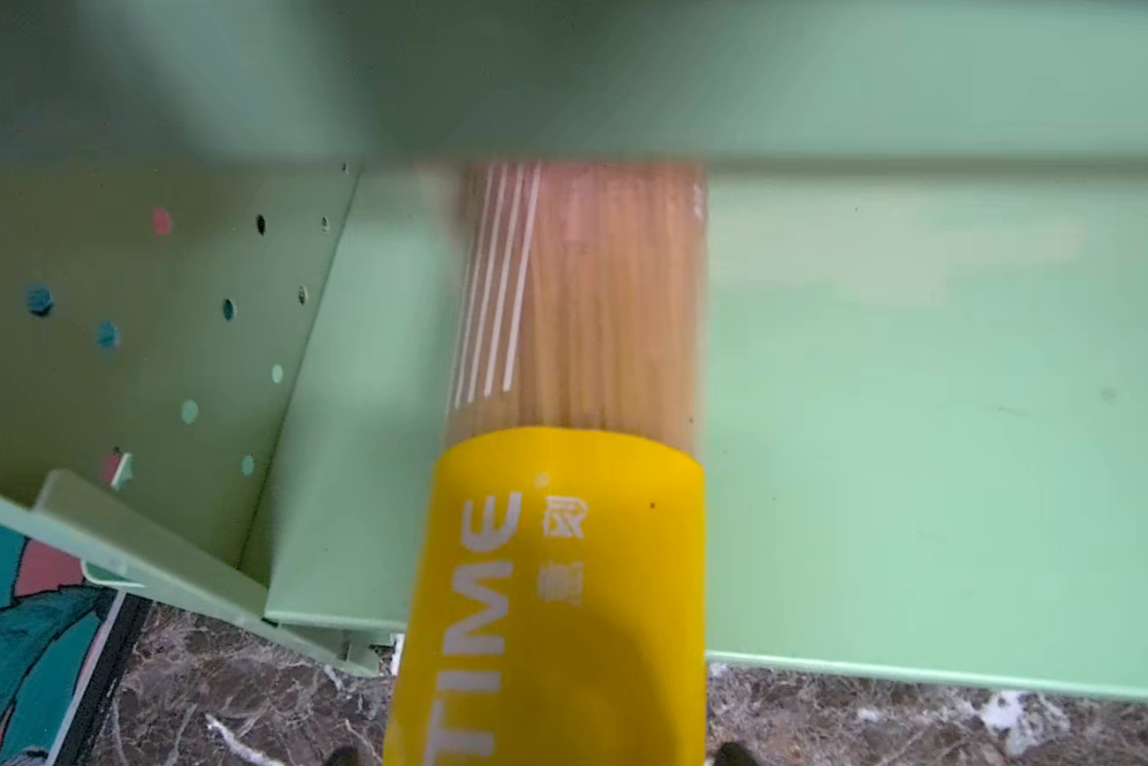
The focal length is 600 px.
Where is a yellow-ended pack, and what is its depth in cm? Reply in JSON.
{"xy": [555, 610], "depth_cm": 10.0}
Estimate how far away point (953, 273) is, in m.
0.194
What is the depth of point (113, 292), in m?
0.124
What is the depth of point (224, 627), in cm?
29.5
